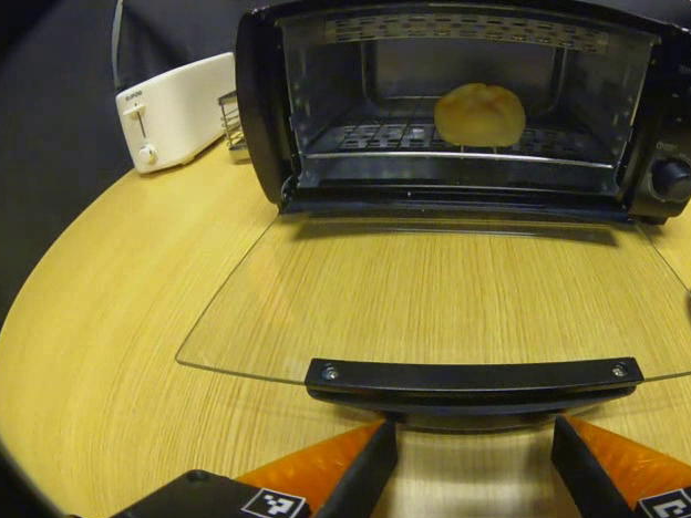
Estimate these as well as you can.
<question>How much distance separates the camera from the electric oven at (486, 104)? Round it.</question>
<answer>22 centimeters</answer>
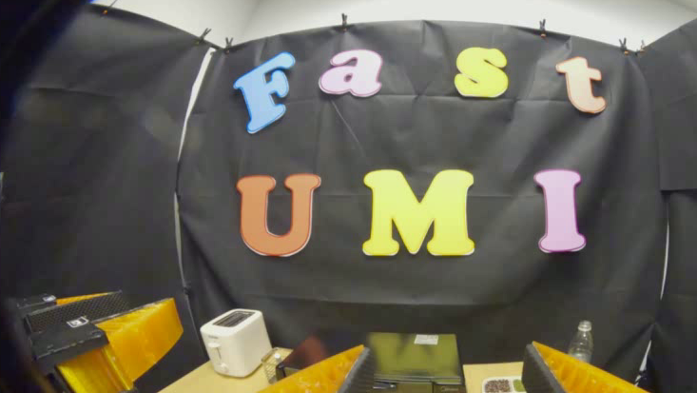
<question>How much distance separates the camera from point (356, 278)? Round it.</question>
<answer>95 centimeters</answer>
